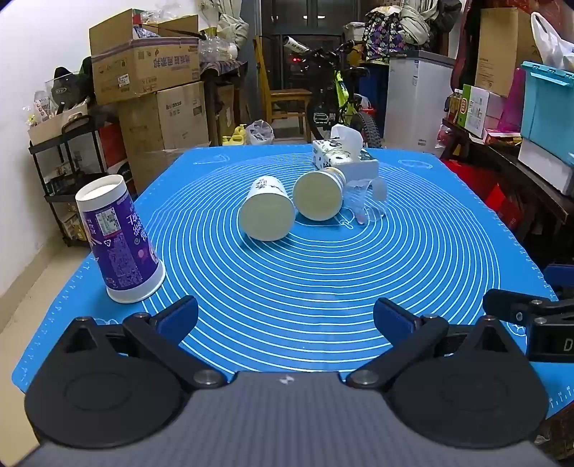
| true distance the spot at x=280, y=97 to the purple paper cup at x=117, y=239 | 2.092 meters |
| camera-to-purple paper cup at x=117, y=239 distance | 0.219 meters |
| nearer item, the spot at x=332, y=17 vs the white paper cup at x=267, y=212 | the white paper cup at x=267, y=212 |
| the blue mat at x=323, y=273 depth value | 0.294 meters |
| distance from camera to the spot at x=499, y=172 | 0.835 meters |
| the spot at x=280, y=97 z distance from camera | 1.979 meters |
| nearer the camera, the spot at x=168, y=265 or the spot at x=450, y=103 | the spot at x=168, y=265 |
